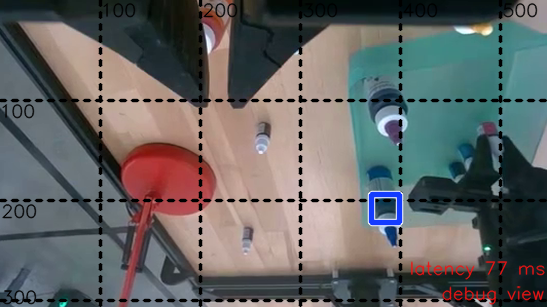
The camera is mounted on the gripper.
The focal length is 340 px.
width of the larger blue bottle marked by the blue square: 3.3 centimetres
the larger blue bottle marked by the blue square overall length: 11.5 centimetres
